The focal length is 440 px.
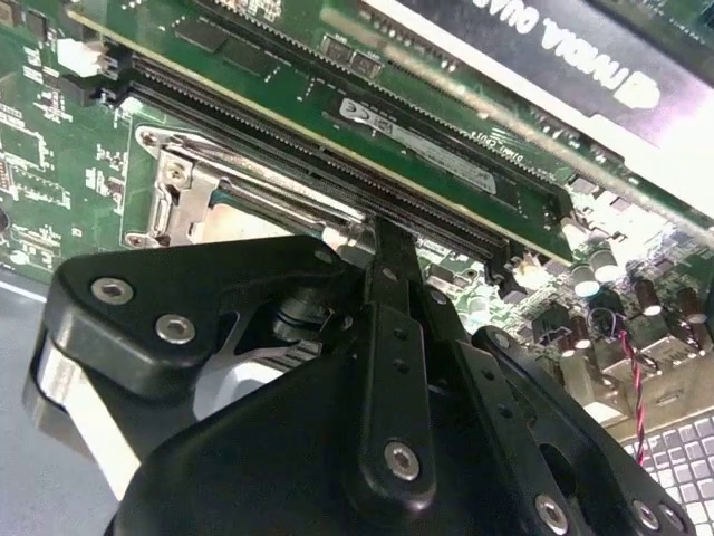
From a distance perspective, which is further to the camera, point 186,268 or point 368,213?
point 368,213

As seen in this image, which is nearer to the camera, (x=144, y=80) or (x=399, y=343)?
(x=399, y=343)

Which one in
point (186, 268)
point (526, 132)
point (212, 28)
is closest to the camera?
point (526, 132)

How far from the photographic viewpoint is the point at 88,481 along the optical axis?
0.612 feet

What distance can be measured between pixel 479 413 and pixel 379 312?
2.9 cm

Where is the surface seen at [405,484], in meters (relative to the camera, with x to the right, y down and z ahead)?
(0.007, 0.030, 0.061)

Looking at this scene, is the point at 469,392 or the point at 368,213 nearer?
the point at 469,392

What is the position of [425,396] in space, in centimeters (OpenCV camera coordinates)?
(1.3, 2.4, 7.9)

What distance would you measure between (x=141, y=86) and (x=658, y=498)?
0.541ft

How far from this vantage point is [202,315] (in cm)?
7.9

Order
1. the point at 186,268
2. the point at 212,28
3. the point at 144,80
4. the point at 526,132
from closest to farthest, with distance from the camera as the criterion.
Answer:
the point at 526,132
the point at 186,268
the point at 212,28
the point at 144,80

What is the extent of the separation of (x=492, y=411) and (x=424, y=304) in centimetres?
4.4

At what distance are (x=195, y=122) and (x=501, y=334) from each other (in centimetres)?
11.3

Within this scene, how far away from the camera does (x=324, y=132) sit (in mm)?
105

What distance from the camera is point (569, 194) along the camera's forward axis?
0.143 metres

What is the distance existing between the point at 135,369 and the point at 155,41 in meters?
0.073

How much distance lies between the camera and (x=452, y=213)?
0.149m

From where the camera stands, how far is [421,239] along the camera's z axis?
0.165 m

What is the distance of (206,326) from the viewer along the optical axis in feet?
0.254

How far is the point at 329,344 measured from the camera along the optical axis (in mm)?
109

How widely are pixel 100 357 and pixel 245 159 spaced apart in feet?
0.312

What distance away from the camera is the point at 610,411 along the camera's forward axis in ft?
0.584

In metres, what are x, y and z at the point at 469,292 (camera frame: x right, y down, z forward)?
(0.047, 0.011, 0.183)
